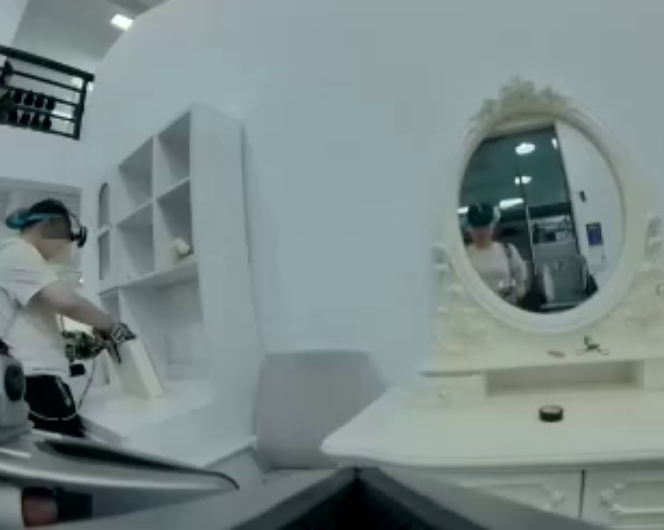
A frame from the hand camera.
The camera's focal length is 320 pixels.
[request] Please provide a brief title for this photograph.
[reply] White Vanity and Person at Shelving
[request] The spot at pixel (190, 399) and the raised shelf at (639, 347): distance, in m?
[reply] 1.419 m
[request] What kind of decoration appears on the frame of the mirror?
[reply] The frame bears raised, carved ornamentation, most prominently at its top.
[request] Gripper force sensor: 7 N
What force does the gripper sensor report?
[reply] The gripper force sensor reports 7 N.
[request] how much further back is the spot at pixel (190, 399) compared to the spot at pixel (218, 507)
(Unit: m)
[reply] 1.051 m
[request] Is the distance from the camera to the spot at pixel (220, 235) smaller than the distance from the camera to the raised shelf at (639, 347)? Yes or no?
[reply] no
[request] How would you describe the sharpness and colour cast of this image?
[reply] Slightly soft, with a cool cast.
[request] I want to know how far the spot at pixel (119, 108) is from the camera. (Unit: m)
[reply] 2.173 m
